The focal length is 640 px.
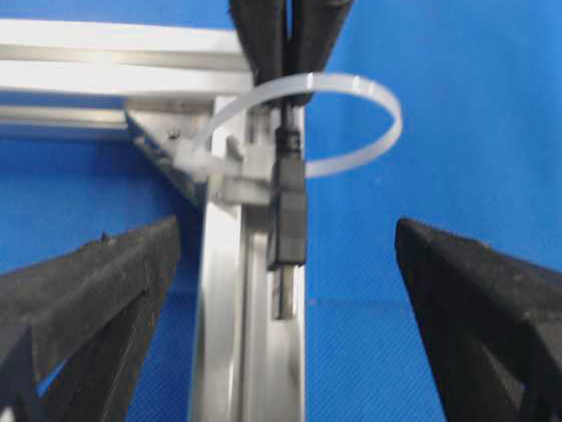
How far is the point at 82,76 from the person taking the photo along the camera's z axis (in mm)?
204

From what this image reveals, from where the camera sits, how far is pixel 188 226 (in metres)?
0.213

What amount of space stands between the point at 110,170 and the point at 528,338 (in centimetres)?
16.9

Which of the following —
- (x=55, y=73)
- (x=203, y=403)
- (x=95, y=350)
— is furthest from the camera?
(x=55, y=73)

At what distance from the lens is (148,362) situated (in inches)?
7.55

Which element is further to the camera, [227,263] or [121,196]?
[121,196]

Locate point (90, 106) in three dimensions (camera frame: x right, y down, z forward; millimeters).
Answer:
(-63, -34, 209)

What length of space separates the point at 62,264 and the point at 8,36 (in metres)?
0.134

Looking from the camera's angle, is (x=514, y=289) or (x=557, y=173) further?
(x=557, y=173)

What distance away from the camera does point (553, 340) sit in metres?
0.079

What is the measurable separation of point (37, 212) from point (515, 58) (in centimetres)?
19.4

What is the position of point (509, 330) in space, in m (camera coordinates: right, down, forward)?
(0.032, 0.017, 0.089)

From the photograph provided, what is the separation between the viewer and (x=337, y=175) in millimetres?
227

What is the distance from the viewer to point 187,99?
0.206 metres

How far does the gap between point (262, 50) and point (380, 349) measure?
0.324 feet

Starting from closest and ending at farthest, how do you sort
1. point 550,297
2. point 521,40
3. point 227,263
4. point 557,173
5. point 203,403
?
point 550,297, point 203,403, point 227,263, point 557,173, point 521,40

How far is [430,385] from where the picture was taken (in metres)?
0.194

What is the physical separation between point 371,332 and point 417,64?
114mm

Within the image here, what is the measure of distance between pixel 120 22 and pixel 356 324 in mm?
152

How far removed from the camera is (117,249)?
0.390 feet

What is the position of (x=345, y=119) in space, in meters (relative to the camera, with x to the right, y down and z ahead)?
(0.024, -0.034, 0.239)

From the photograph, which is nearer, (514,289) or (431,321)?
(514,289)

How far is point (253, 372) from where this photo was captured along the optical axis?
0.538ft
